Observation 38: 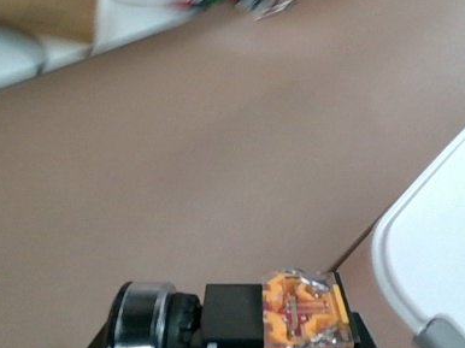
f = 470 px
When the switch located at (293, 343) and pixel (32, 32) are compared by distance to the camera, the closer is the switch located at (293, 343).
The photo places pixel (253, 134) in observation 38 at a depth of 610 millimetres.
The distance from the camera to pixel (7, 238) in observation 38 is 462 millimetres.
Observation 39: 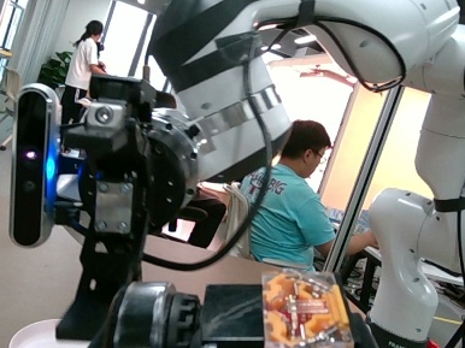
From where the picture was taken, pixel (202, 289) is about 1167 millimetres away.
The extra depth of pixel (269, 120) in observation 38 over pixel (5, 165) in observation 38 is 138 millimetres.
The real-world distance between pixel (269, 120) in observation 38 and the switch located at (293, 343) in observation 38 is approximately 520 millimetres.
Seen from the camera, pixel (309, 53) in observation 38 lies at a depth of 716 millimetres.
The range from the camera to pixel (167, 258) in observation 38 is 501 millimetres.
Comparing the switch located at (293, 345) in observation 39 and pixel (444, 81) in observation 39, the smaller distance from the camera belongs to the switch located at (293, 345) in observation 39.
